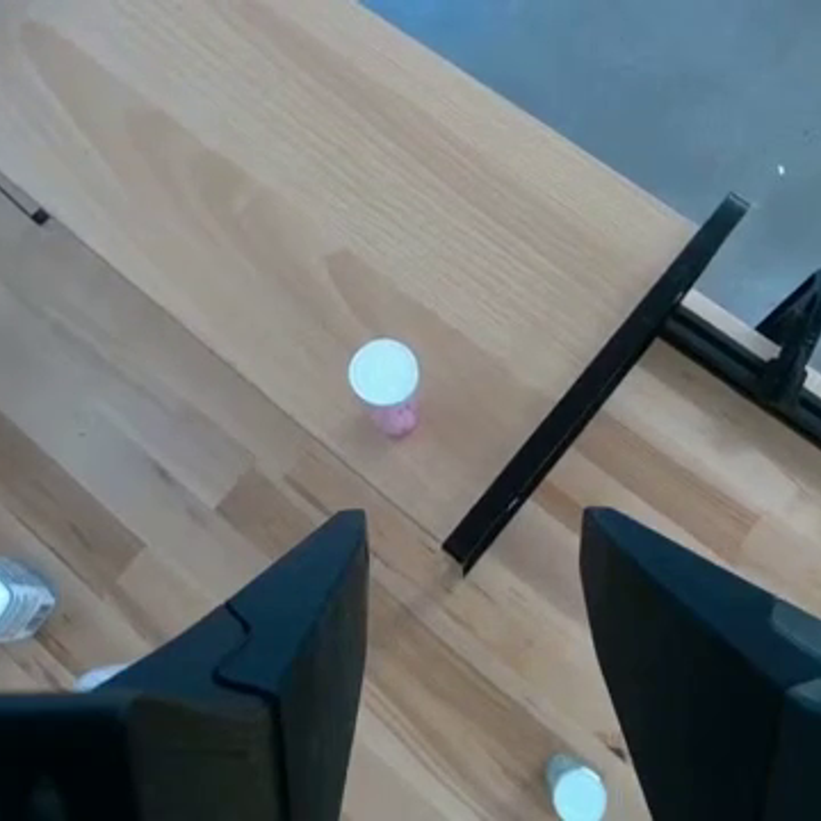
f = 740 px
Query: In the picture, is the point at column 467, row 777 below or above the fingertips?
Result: below
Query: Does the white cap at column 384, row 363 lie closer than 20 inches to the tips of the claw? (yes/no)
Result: yes
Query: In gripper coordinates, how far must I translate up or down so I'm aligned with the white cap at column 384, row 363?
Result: 1.0 inches down
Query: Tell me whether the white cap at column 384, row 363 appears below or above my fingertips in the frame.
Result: above
